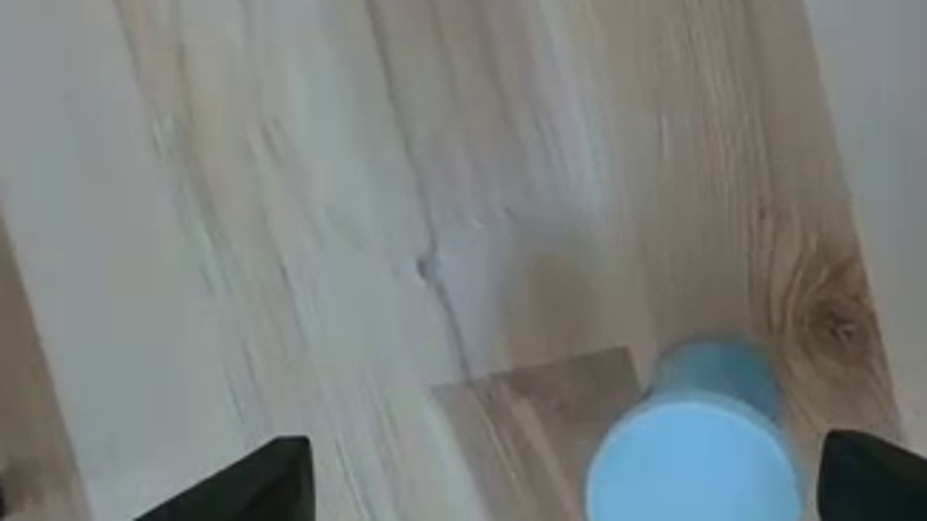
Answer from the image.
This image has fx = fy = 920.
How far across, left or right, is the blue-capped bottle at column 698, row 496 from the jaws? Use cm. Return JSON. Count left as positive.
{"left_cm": -1.6}
